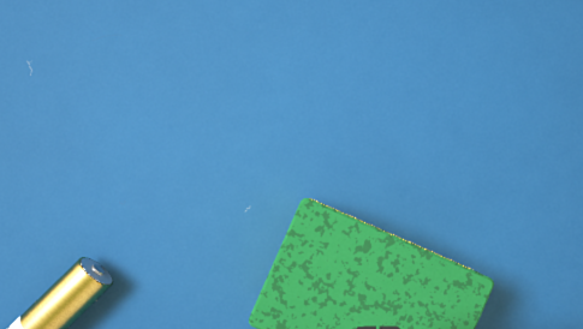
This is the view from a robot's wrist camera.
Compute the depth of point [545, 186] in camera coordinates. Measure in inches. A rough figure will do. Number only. 9
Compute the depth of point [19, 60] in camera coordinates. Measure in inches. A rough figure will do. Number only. 10
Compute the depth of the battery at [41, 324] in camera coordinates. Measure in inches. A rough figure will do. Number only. 9
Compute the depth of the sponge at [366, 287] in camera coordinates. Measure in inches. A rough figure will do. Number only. 8
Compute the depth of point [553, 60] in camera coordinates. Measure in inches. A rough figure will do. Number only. 9
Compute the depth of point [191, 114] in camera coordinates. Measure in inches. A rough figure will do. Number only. 10
